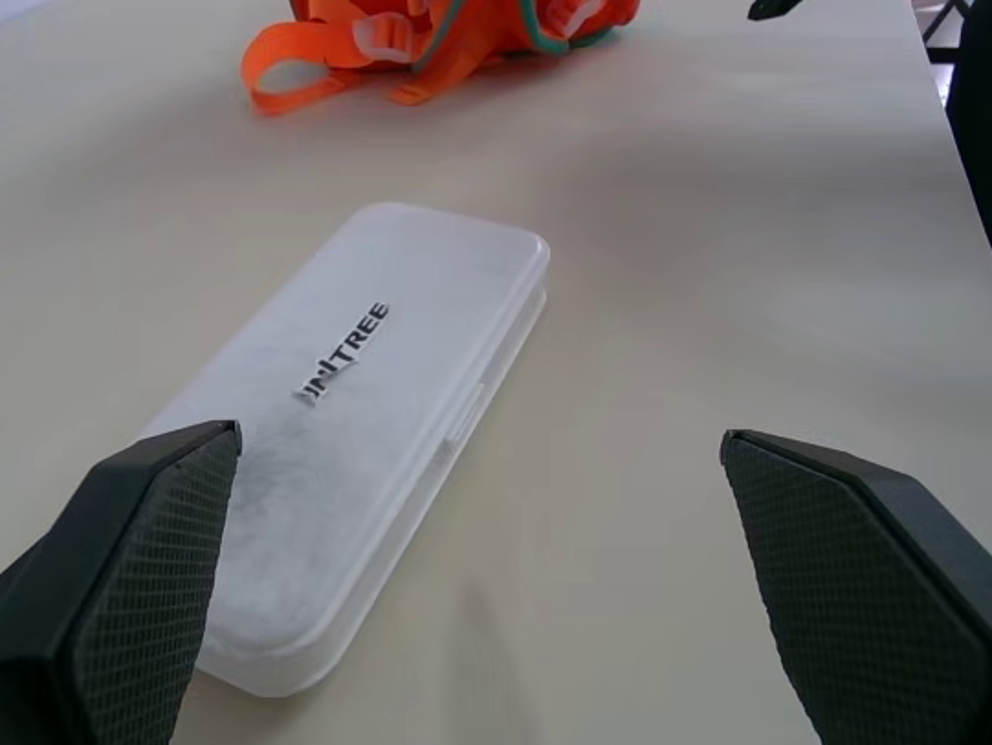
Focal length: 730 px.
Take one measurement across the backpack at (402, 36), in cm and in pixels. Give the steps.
Actual size ~ 19.5 cm
Opposite edges: (257, 36), (598, 36)
Size in pixels = 598 - 257 = 341 px
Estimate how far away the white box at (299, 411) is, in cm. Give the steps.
Actual size ~ 7.3 cm
Opposite edges: (212, 361), (436, 491)
Size in pixels = sqrt((436 - 212)**2 + (491 - 361)**2) = 259 px
Distance = focal length * actual size / size in pixels = 730 * 7.3 / 259 = 20.6 cm
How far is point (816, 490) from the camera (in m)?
0.079
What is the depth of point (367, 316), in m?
0.214
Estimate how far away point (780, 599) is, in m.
0.087
